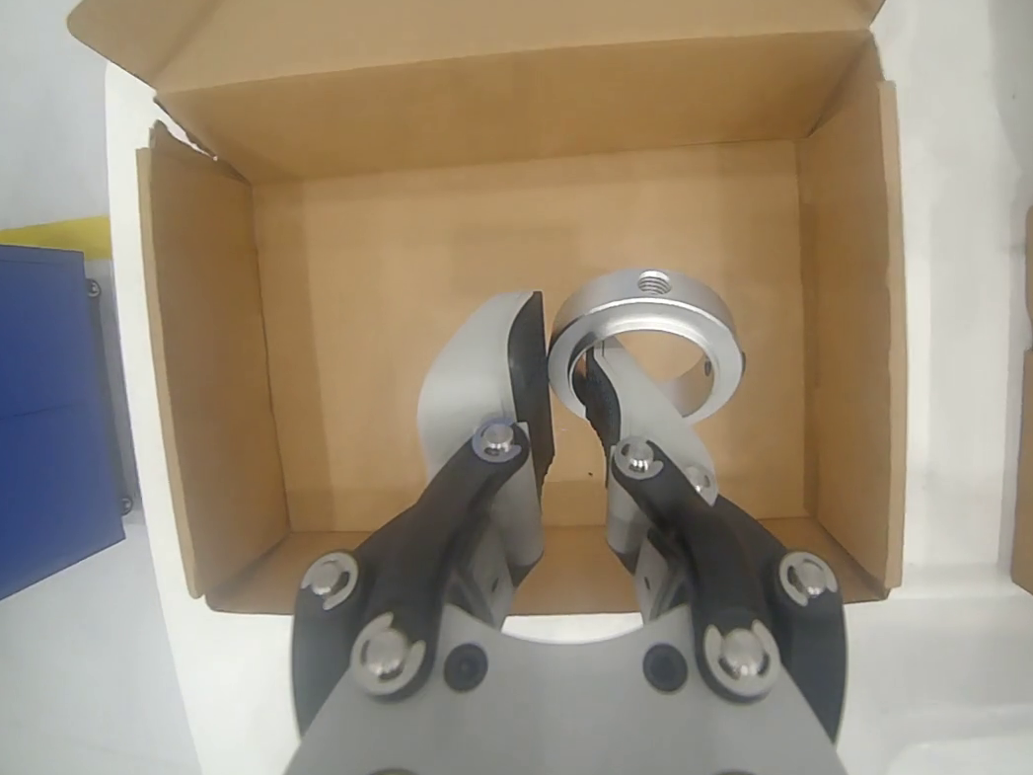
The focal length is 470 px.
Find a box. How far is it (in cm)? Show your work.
Pixel: (462, 62)
Edges: (142, 214), (899, 214)
Size in the image = 899 − 142 = 757 px
Real size ≈ 31.7 cm
Depth = focal length × real size ÷ size in the image = 470 × 31.7 ÷ 757 = 19.7 cm
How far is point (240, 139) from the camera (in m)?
0.23
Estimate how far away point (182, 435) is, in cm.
20.7
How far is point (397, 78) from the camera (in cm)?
19.6
